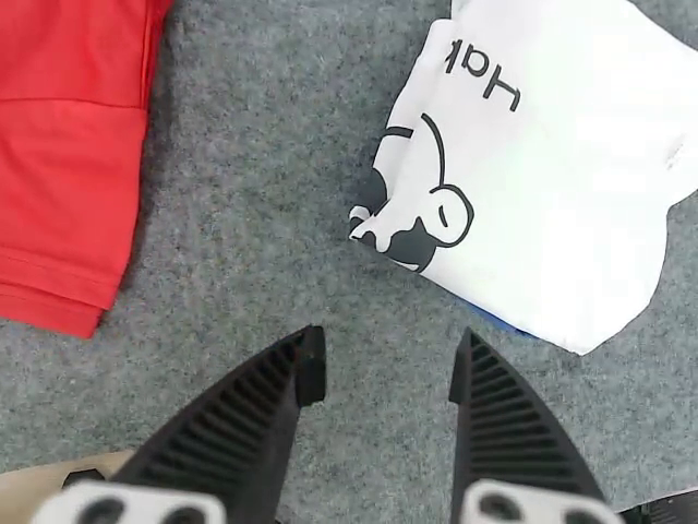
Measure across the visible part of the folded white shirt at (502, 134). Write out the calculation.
Physical span: about 14.0 cm
Edge pixels: (400, 90), (671, 207)
Span in the image = sqrt((671 - 400)^2 + (207 - 90)^2) = 295 px
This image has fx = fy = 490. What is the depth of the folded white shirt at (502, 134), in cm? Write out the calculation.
Distance from the camera = focal length * physical span / span in the image = 490 * 14.0 / 295 = 23.3 cm
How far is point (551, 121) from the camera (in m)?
0.225
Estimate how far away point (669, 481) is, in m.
0.314
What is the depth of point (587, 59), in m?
0.224
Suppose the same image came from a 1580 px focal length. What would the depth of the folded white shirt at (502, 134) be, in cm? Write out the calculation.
Distance from the camera = focal length * physical span / span in the image = 1580 * 14.0 / 295 = 75.0 cm
